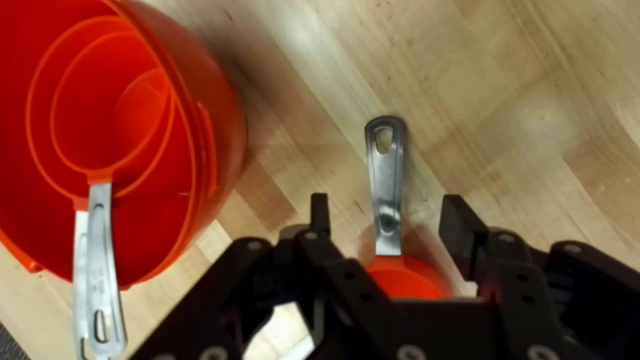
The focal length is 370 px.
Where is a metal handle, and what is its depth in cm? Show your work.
Pixel: (385, 163)
Opposite edges: (385, 116), (385, 255)
Apparent size = 255 - 116 = 139 px
Actual size ≈ 7.1 cm
Depth = focal length × actual size / apparent size = 370 × 7.1 / 139 = 18.9 cm
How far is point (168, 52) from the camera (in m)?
0.135
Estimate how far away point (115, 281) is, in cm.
16.0
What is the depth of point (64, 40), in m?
0.182
